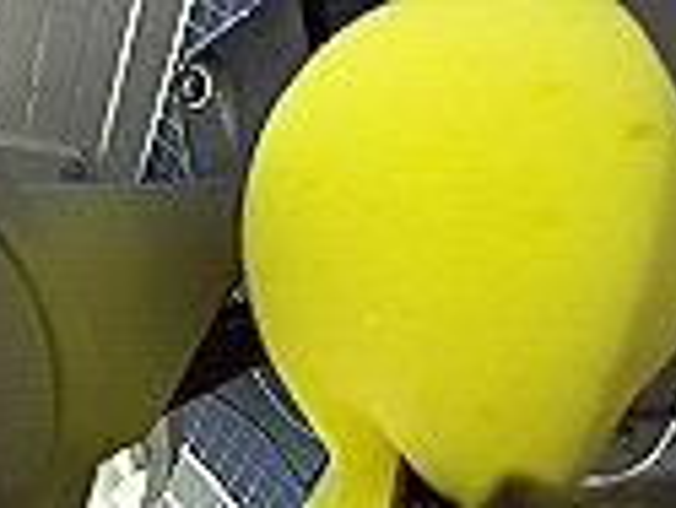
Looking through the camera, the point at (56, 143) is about 926 millimetres away.
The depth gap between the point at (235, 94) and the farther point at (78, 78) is 299 millimetres.
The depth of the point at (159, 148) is 1053 millimetres.
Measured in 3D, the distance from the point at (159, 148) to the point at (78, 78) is 212 millimetres.
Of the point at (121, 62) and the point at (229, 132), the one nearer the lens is the point at (229, 132).
